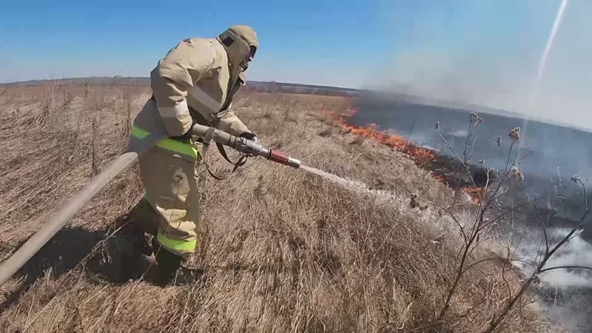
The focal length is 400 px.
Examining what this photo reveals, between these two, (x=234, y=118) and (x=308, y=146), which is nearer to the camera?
(x=234, y=118)

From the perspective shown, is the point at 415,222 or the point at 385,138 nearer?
the point at 415,222

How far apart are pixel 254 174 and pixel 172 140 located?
271cm

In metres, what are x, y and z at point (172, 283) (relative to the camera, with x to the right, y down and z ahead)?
(-0.96, 0.91, 3.11)

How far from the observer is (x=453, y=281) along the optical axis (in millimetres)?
3639

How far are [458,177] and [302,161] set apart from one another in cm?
289

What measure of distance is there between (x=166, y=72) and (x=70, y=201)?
1.00 metres

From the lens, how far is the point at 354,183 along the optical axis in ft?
20.5

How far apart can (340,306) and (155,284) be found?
4.75 ft

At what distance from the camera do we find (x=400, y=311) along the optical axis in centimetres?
314

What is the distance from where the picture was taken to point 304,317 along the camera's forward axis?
2.93 meters

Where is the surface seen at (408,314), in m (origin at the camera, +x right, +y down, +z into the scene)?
(0.86, 1.13, 3.03)

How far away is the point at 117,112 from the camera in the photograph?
7.28 meters

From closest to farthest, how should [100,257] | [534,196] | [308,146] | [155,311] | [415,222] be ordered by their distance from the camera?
[155,311] < [100,257] < [415,222] < [534,196] < [308,146]

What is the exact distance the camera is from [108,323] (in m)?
2.54

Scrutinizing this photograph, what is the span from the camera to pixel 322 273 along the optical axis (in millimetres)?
3525

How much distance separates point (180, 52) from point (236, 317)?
191 centimetres

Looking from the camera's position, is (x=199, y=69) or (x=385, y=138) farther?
(x=385, y=138)

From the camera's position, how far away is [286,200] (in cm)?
504

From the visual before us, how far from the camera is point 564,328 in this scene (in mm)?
4105

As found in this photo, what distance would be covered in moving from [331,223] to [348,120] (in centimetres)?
1243

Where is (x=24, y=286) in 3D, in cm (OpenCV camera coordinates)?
(-199, 88, 292)

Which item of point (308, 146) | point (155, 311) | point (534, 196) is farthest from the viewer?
point (308, 146)
